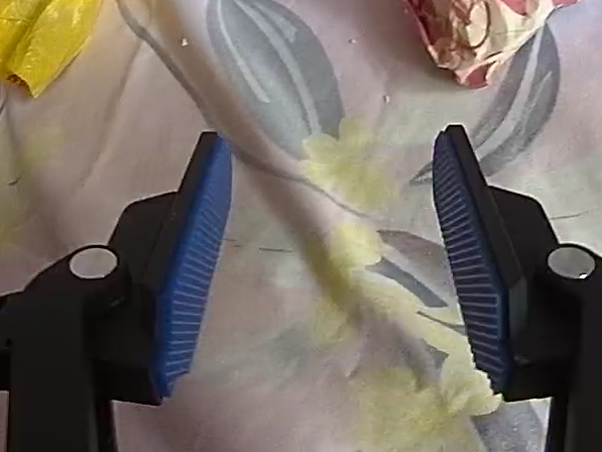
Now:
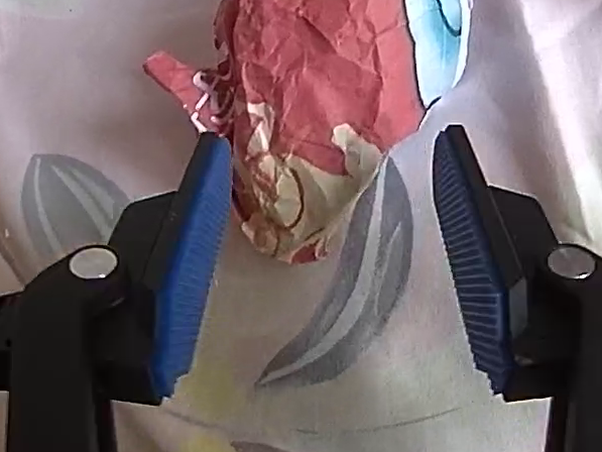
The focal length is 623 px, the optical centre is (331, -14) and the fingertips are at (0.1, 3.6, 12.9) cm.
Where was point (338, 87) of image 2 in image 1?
out of view
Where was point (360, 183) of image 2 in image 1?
[532, 25]
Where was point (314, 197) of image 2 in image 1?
[498, 26]
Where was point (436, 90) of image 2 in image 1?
out of view
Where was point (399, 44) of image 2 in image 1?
out of view
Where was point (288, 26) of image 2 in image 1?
out of view
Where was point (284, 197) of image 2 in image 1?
[475, 23]
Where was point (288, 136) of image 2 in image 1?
out of view
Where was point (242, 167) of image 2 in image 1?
[442, 1]
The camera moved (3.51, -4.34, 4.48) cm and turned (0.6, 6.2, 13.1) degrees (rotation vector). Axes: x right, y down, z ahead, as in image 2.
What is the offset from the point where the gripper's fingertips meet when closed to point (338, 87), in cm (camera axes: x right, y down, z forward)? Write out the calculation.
Match in image 1: out of view, so can't triangulate
Estimated depth ~ 14.0 cm
Right of the camera = (x - centre x) * depth / focal length = (338 - 331) * 14.0 / 623 = 0.2 cm
Down from the camera = (y - centre y) * depth / focal length = (87 - (-14)) * 14.0 / 623 = 2.3 cm
From the fingertips = (right, down, depth) - fingertips = (0.2, 2.3, 14.0) - (0.1, 3.6, 12.9) = (0.1, -1.3, 1.1) cm
If I closed now, would that point be between the fingertips? maybe
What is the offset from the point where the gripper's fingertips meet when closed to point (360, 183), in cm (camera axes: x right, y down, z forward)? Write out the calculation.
Match in image 1: (532, 25)
Lens distortion: small
Corrected for the turn = (532, 25) rotated by (-0.6, -6.2, -13.1) degrees = (465, -7)
Disparity in y = -7 - 183 = -190 px
Pixels from centre = -7 - (-14) = 7 px
Depth = (focal length * move down - pixels from centre * move ahead) / disparity = (623 * (-4.34) - 7 * 4.48) / (-190) = (-2703.82 - 31.36) / (-190) = -2735.18 / (-190) = 14.4 cm
Right of the camera = (x - centre x) * depth / focal length = (360 - 331) * 14.4 / 623 = 0.7 cm
Down from the camera = (y - centre y) * depth / focal length = (183 - (-14)) * 14.4 / 623 = 4.6 cm
From the fingertips = (right, down, depth) - fingertips = (0.7, 4.6, 14.4) - (0.1, 3.6, 12.9) = (0.6, 1.0, 1.5) cm
If I closed now, would that point be between the fingertips? maybe
